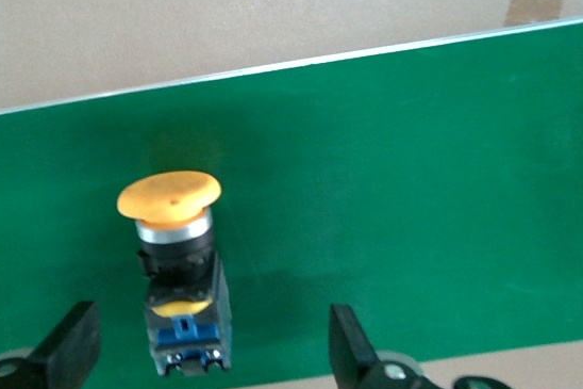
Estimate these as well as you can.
Q: In the wrist view, how should the gripper be shifted to sit in line with the yellow-capped button @ column 178, row 261 in mm? Reply in plain English.
A: Move the gripper 14 millimeters left and 26 millimeters up.
Q: From the camera, how far is the yellow-capped button @ column 178, row 261 in mm? Reply in plain English.
A: It's about 152 millimeters away.
